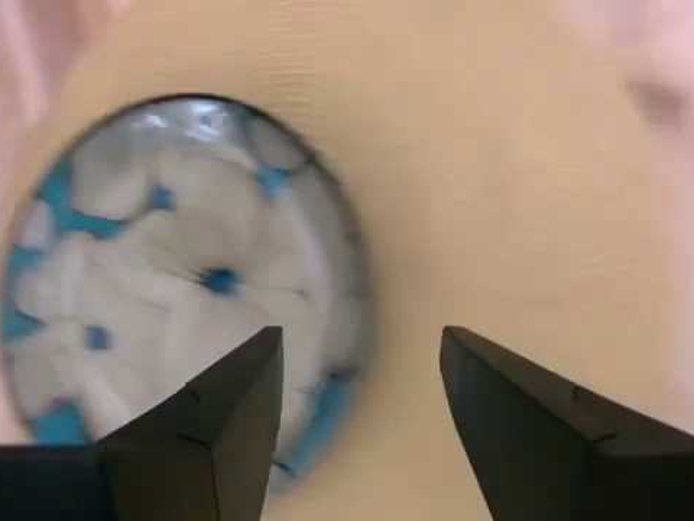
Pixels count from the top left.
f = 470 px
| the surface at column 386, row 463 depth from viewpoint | 0.221 metres |
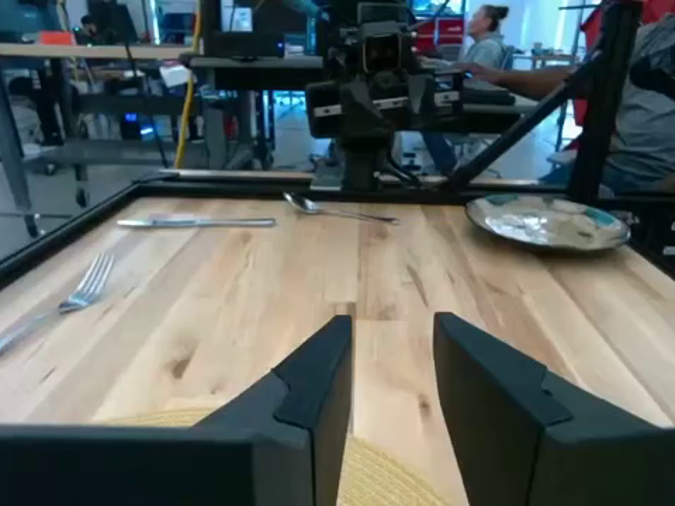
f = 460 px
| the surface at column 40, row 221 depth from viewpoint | 2.564 metres |
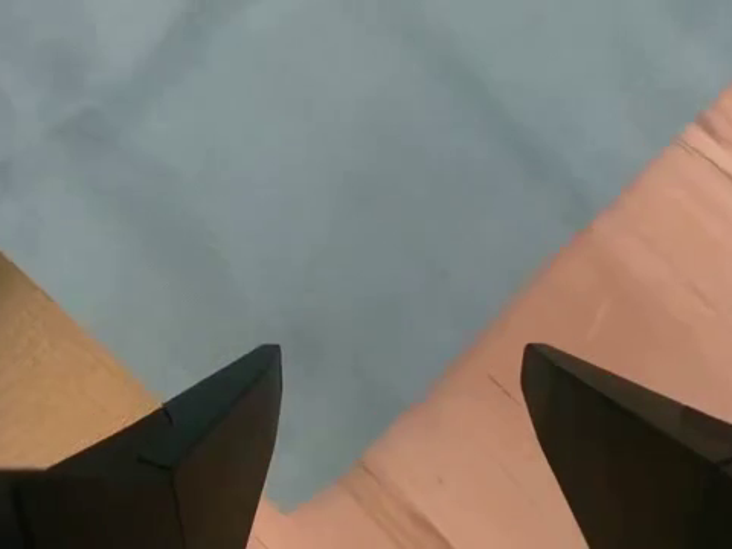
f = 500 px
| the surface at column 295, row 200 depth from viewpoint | 0.140 metres |
